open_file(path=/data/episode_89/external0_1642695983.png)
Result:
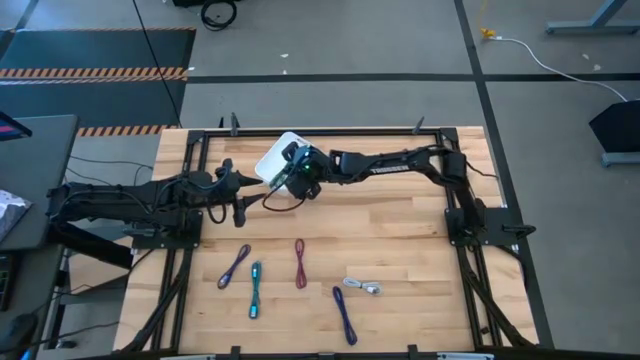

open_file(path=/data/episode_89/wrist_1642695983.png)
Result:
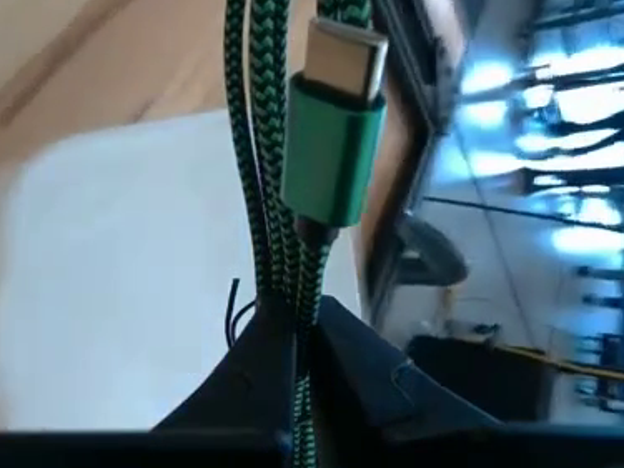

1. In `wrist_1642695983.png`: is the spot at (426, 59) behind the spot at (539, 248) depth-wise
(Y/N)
N
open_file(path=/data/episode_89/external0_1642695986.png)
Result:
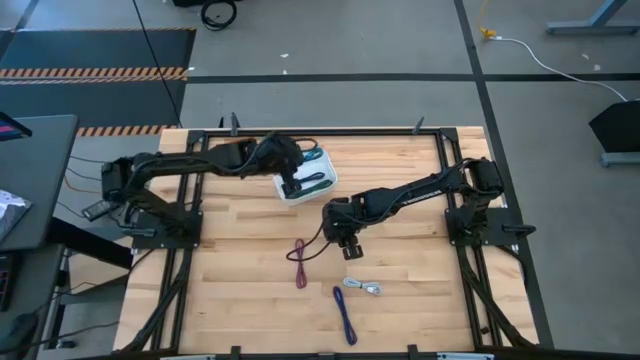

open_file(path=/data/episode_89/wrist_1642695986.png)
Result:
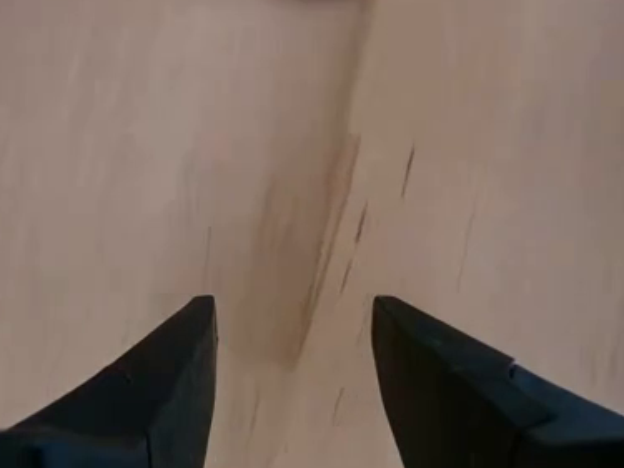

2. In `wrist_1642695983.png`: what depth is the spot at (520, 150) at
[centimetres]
The camera is 376.5 cm from the spot at (520, 150).
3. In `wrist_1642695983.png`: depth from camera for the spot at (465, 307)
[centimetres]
Roughly 289.3 cm.
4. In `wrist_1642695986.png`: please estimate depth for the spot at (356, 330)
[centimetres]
16.4 cm.
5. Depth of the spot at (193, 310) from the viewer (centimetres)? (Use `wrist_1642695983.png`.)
I'd estimate 26.3 cm.
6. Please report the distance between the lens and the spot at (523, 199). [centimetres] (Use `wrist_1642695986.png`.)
Close to 17.3 cm.
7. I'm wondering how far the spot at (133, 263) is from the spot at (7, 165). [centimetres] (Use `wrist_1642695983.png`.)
They're about 6.9 cm apart.
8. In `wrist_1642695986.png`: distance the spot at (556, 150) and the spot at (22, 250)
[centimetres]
~16.5 cm
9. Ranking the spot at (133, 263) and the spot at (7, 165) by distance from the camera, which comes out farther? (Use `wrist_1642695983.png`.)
The spot at (133, 263) is the farther one.
